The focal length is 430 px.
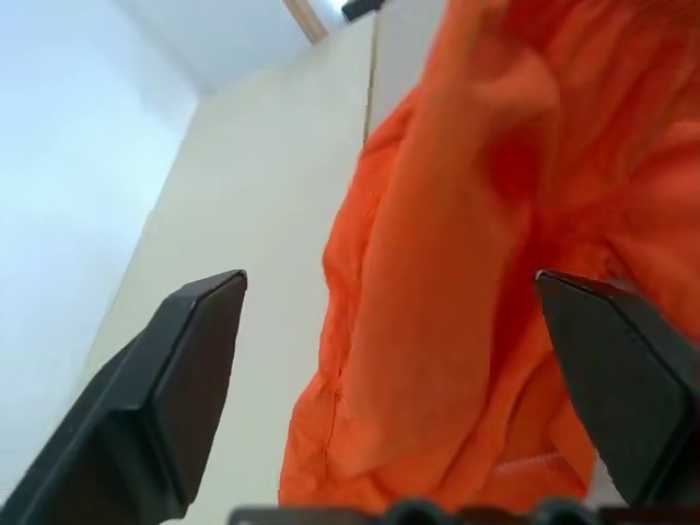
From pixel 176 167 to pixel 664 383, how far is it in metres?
0.827

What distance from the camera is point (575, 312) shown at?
0.291 ft

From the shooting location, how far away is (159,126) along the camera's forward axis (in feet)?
2.473

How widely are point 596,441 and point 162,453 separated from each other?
0.078 metres

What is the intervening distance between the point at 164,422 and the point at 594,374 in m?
0.076

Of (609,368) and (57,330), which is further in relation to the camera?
(57,330)

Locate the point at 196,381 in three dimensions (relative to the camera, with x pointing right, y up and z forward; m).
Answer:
(-0.026, -0.020, 0.072)

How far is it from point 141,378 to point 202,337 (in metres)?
0.014

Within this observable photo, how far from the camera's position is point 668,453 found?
0.210 feet

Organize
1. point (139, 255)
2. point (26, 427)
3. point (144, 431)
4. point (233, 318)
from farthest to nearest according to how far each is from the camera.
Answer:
point (139, 255)
point (26, 427)
point (233, 318)
point (144, 431)

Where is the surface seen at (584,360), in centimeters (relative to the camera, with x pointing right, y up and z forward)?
(4.6, -2.0, 8.5)

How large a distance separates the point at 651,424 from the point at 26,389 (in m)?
0.621

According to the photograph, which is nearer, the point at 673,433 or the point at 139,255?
the point at 673,433

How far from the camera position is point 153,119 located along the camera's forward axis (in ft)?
2.445

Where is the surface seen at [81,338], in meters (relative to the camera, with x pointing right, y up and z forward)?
(-0.358, -0.101, 0.565)

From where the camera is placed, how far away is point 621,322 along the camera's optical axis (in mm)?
74

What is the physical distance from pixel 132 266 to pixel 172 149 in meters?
0.236

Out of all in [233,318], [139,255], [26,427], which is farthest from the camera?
[139,255]

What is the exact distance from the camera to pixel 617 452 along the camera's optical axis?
0.246 ft

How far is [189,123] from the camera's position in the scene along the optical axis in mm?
815

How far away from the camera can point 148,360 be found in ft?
0.215

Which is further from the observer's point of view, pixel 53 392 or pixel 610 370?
pixel 53 392

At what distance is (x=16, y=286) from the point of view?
513 mm
